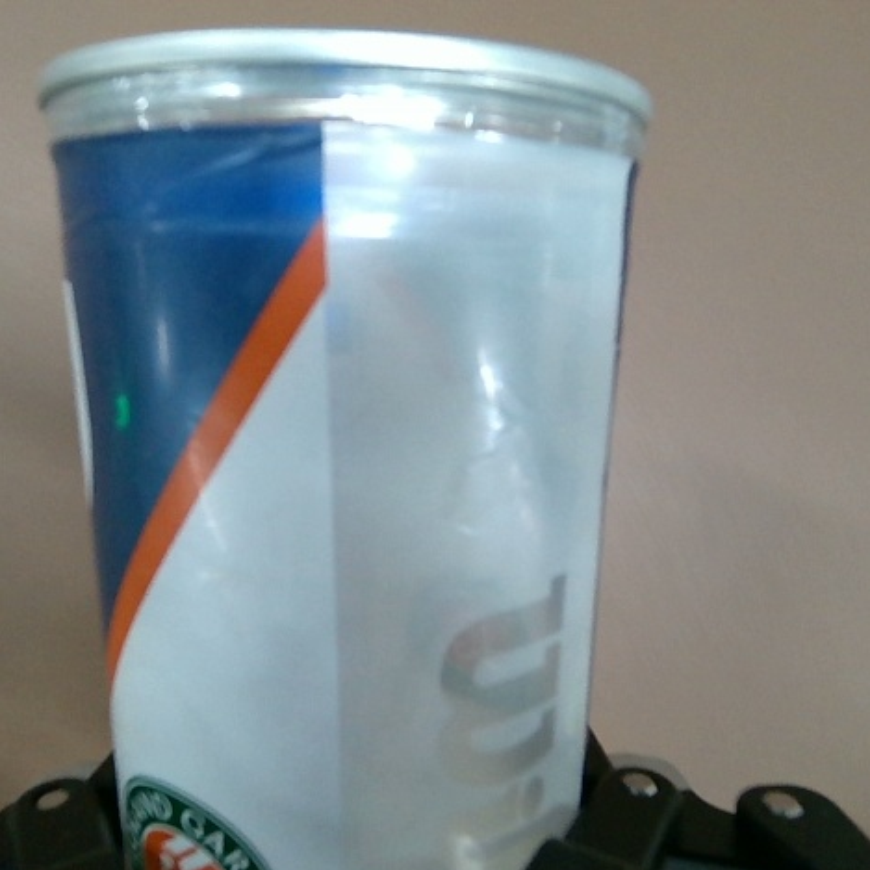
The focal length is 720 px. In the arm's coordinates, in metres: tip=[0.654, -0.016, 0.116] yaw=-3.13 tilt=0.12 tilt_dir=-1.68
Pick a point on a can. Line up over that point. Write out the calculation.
Can: pixel (349, 464)
Spot straight below the gripper: (369, 709)
Offset right in the image: about 0.002 m
Offset up in the image: about 0.058 m
Image right, in the arm's axes = (cos(yaw), sin(yaw)) = (cos(-3.13), sin(-3.13)) = (-1.000, -0.012)
Image up, in the arm's axes = (-sin(yaw), cos(yaw)) = (0.012, -1.000)
Move = offset right * image right + offset up * image up = 0.002 * (-1.000, -0.012) + 0.058 * (0.012, -1.000) = (-0.001, -0.058) m
Goal = tip + move = (0.654, -0.016) + (-0.001, -0.058) = (0.653, -0.074) m
Distance to move = sqrt((-0.001)^2 + (-0.058)^2) = 0.058 m
Already lined up (within 0.02 m)? 0.058 >= 0.02, so no
